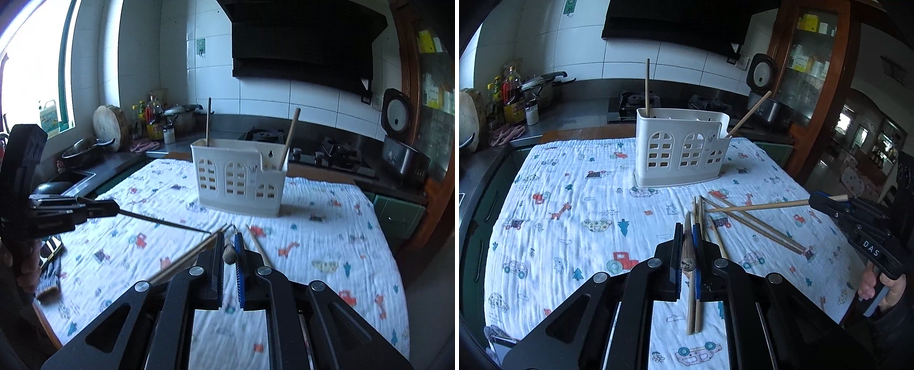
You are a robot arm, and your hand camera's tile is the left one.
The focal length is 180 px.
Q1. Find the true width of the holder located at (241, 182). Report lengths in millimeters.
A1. Roughly 184mm.

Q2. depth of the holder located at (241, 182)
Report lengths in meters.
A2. It's 0.341m away.

